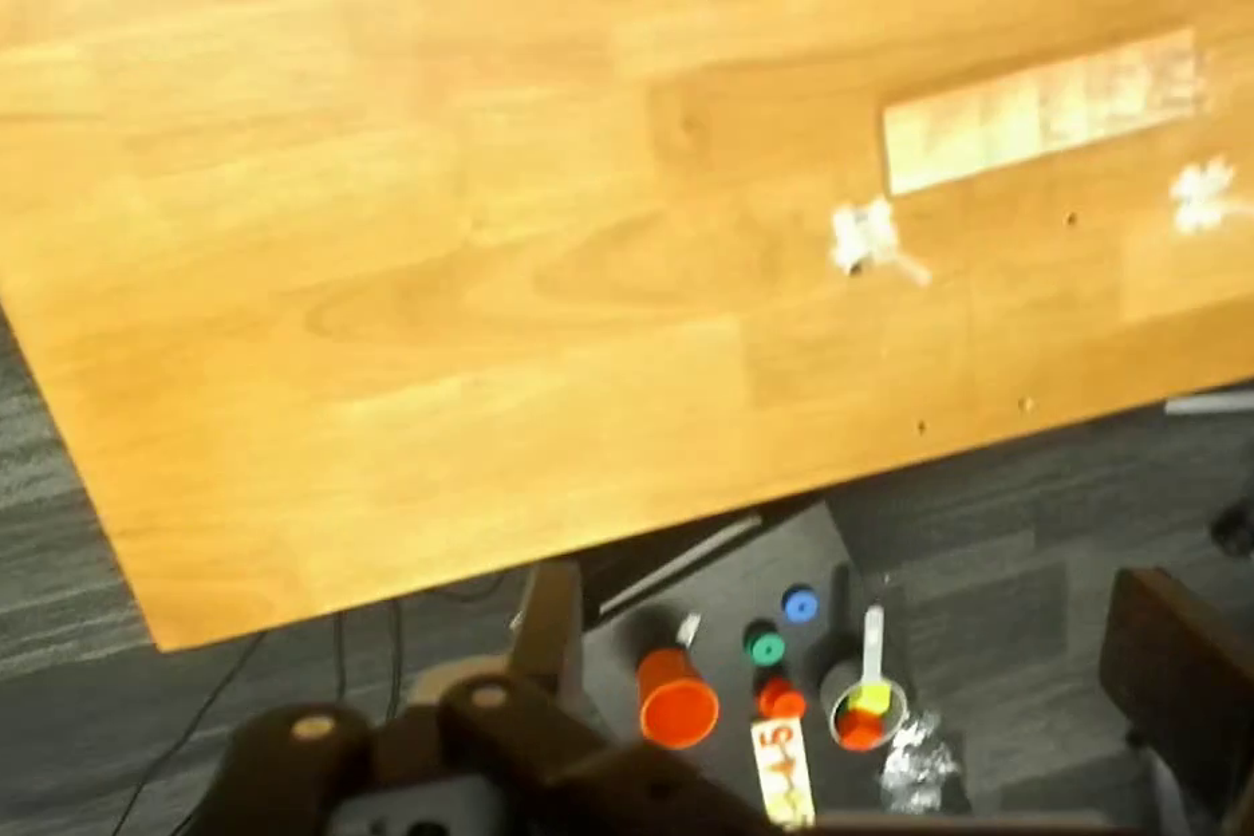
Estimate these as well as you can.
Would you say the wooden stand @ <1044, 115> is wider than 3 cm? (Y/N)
Y

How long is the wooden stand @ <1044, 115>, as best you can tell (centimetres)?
22.3 cm

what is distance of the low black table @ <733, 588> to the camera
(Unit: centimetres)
101.4 cm

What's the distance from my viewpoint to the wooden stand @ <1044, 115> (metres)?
0.645 m

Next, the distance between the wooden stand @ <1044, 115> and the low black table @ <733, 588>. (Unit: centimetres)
53.6 cm

